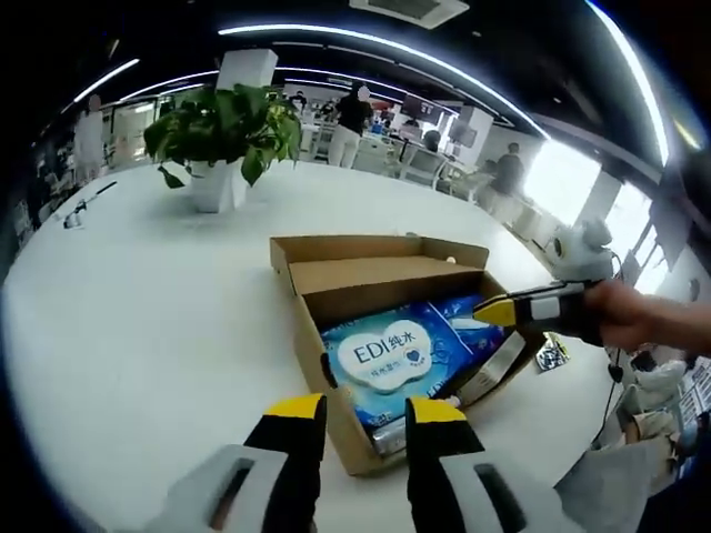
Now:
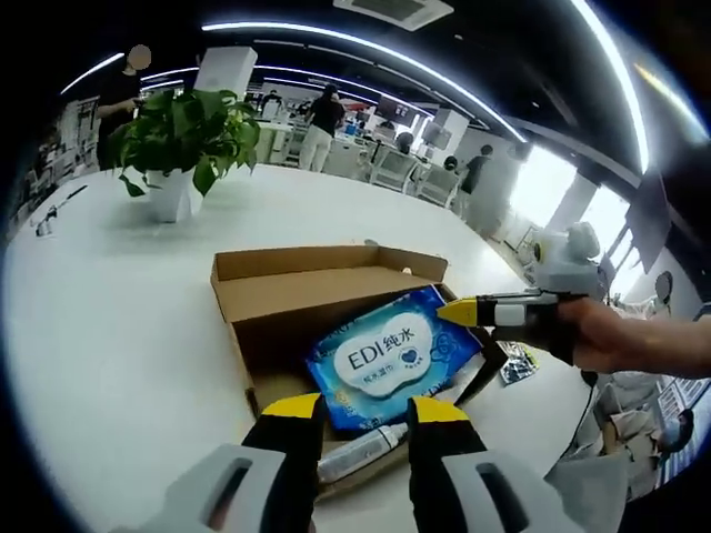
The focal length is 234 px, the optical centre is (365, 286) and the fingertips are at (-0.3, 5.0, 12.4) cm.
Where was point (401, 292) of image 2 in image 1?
[449, 276]
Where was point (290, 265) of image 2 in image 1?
[346, 251]
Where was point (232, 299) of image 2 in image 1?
[301, 275]
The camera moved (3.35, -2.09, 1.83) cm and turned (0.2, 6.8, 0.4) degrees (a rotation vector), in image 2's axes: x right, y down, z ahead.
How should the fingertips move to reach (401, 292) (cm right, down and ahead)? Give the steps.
Same point in image 1: (449, 276)
Lens distortion: too large to triangulate
Depth ~ 28.7 cm
Right of the camera = (x - centre x) * depth / focal length = (401 - 365) * 28.7 / 234 = 4.4 cm
Down from the camera = (y - centre y) * depth / focal length = (292 - 286) * 28.7 / 234 = 0.7 cm
Offset = (right, down, depth) - fingertips = (4.4, 0.7, 28.7) - (-0.3, 5.0, 12.4) = (4.7, -4.3, 16.3) cm
Would the fingertips close on that exact spot? no
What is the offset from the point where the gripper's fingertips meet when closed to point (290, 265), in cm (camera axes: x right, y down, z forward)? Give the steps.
Same point in image 1: (346, 251)
Lens distortion: too large to triangulate
Depth ~ 34.5 cm
Right of the camera ~ -11.5 cm
Down from the camera ~ -3.2 cm
Offset = (right, down, depth) - fingertips = (-11.5, -3.2, 34.5) - (-0.3, 5.0, 12.4) = (-11.2, -8.2, 22.1) cm
Would the fingertips close on that exact spot? no
